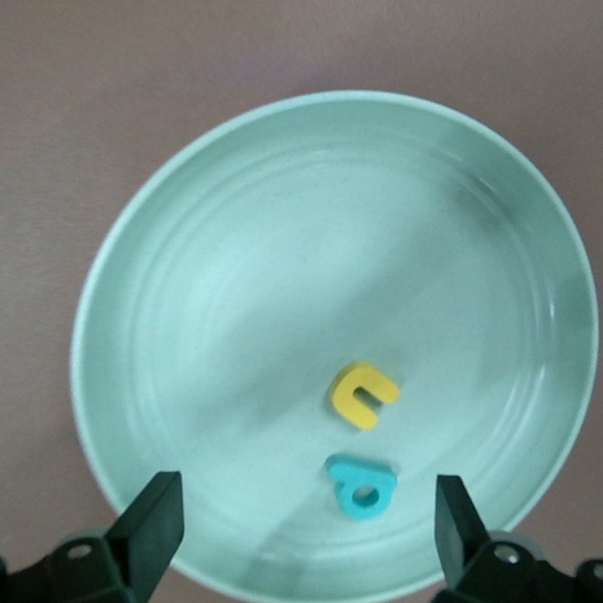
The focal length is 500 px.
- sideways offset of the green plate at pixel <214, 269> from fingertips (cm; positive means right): -3.8
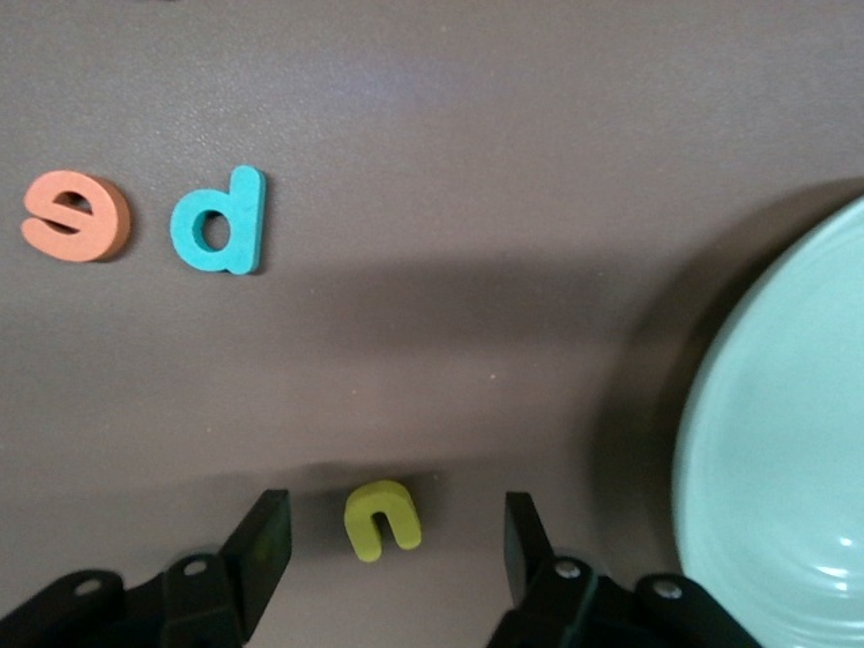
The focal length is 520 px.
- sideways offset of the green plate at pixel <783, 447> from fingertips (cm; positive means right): 13.5
